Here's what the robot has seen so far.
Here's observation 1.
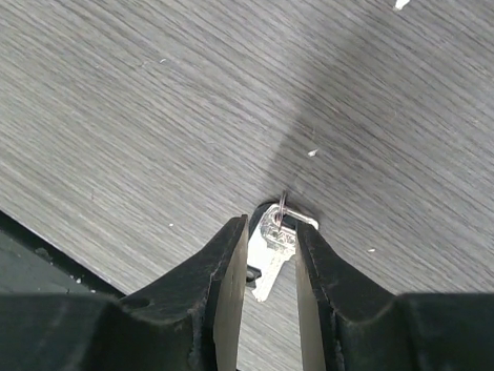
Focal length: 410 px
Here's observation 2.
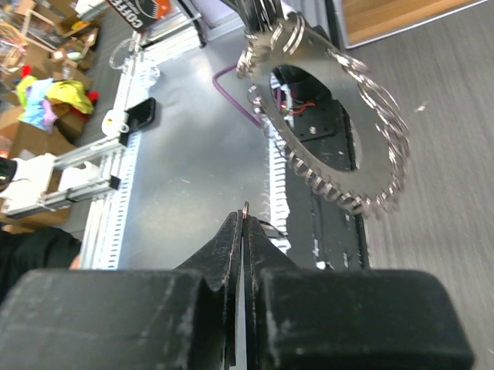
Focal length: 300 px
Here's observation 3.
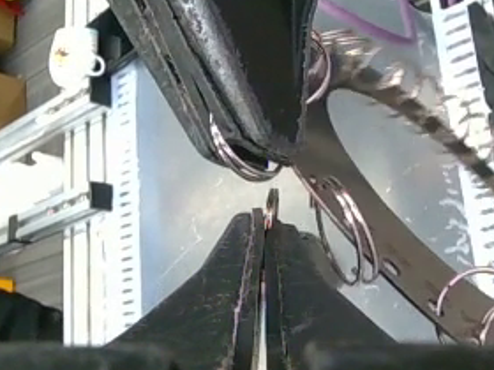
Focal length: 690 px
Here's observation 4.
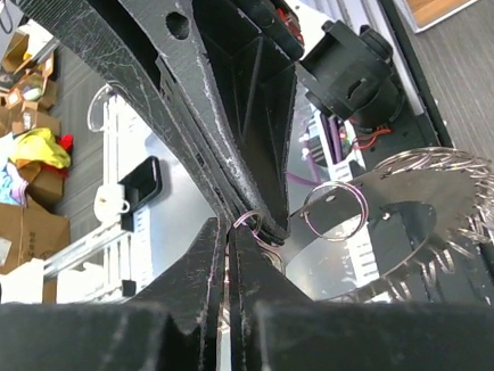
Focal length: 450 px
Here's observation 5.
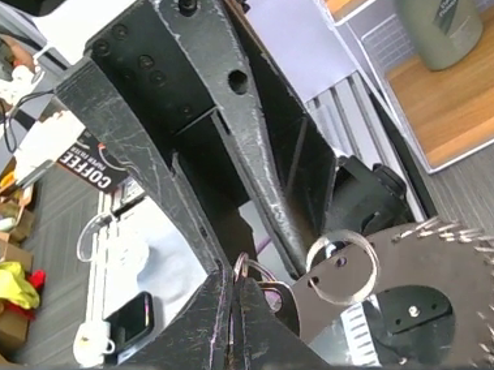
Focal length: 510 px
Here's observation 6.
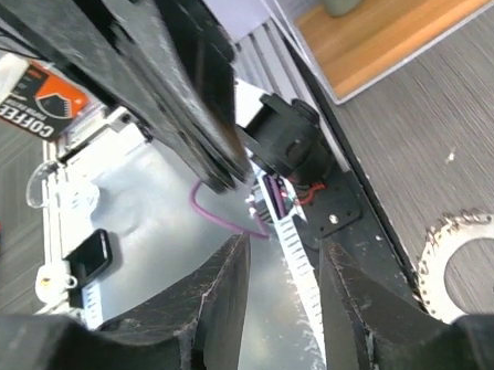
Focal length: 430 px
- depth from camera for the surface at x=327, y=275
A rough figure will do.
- The surface at x=327, y=275 sits about 116 mm away.
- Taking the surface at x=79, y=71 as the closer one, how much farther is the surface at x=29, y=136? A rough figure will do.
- The gap is 2538 mm.
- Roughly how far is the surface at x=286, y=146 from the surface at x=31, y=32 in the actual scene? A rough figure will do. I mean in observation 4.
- Estimated: 1289 mm.
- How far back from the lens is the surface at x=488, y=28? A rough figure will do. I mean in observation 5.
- It's about 648 mm away.
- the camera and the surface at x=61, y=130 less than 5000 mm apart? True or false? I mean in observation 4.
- true
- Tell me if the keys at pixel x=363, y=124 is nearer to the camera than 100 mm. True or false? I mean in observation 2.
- false
